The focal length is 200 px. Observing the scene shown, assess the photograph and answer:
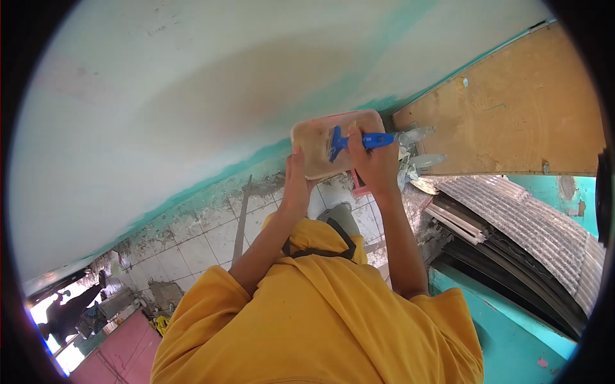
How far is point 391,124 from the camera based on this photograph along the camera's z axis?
136.3cm

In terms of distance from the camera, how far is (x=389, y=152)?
0.280 m

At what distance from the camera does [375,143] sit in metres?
0.270

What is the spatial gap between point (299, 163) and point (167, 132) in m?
0.613

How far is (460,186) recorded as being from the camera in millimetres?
1270

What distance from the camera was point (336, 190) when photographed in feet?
4.442

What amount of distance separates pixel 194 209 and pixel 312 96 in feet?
3.918

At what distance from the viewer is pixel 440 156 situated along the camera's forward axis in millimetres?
675

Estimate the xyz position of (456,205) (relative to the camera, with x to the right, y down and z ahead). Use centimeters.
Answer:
(107.4, 5.2, 116.3)

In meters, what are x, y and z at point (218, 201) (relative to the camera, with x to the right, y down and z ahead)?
(-0.651, 0.020, 1.289)

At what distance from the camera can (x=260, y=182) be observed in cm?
130.7

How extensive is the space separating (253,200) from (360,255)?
0.985 meters

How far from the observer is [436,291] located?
1.394 m

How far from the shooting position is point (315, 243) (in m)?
0.447

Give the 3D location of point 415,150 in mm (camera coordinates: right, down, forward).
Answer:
(561, -259, 938)

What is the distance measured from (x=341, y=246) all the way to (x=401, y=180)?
0.582 meters

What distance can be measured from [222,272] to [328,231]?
294 millimetres
